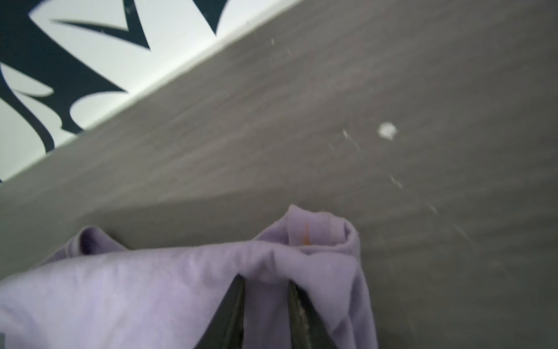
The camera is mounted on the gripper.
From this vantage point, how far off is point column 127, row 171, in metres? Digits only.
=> 0.177
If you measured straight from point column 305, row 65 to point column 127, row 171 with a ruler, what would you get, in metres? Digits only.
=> 0.172
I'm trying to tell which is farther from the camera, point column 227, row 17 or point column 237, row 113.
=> point column 227, row 17
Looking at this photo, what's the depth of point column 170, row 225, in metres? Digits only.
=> 0.143
